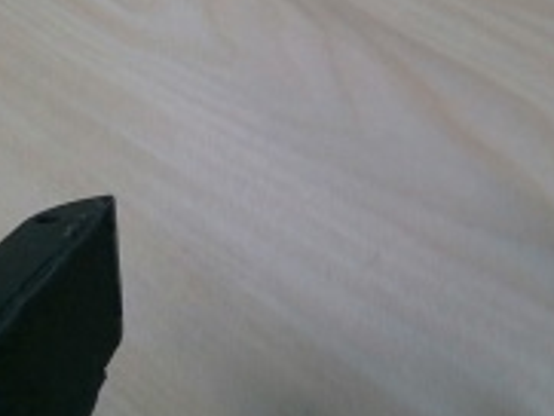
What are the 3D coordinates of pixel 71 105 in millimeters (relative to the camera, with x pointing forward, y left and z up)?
(169, 51, 26)

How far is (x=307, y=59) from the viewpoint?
0.561ft

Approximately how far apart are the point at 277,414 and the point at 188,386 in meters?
0.018

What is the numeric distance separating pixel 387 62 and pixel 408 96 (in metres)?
0.012

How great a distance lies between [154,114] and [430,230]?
0.073 m

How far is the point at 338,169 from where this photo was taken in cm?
15.4

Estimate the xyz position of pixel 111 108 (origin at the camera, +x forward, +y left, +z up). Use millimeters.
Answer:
(167, 41, 25)

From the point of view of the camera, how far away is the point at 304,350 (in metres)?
0.135

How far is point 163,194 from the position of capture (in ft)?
0.507

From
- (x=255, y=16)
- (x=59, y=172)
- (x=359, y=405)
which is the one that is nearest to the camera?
(x=359, y=405)

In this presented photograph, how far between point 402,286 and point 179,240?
5.0cm

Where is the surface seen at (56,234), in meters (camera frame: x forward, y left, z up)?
(0.084, 0.027, -0.003)

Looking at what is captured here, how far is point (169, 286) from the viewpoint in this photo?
143 millimetres

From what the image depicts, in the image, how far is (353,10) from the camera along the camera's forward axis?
179 mm

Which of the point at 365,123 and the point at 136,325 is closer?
the point at 136,325

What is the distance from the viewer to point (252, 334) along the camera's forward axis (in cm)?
13.7

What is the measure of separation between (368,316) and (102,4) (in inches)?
4.49

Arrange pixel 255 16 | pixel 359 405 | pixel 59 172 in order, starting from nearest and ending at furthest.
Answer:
pixel 359 405
pixel 59 172
pixel 255 16

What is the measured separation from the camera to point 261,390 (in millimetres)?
131

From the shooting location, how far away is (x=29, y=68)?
175 millimetres

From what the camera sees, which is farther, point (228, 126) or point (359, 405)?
point (228, 126)

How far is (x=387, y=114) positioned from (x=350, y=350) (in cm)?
5.9
